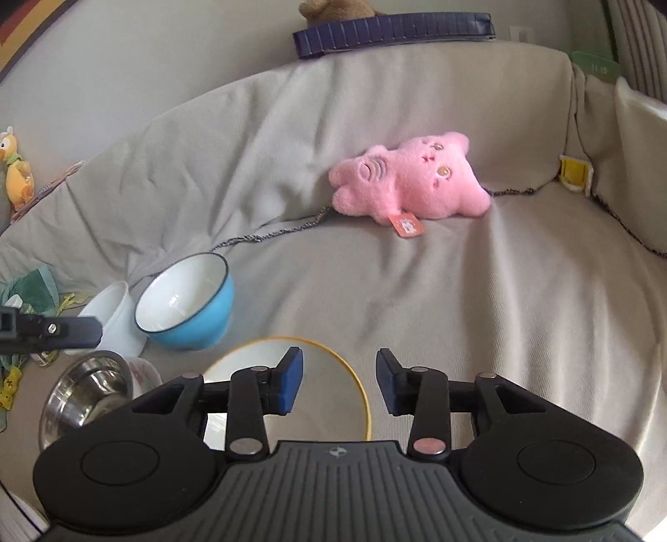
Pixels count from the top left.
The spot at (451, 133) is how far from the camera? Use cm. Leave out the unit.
45.3

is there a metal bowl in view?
yes, on the left

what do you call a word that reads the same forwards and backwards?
a palindrome

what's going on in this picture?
a robot gripper is in front of a couch draped in beige fabric, with some bowls, a plate and a pink plush toy on it.

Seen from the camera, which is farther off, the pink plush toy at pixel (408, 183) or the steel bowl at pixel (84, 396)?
pink plush toy

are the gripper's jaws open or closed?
open

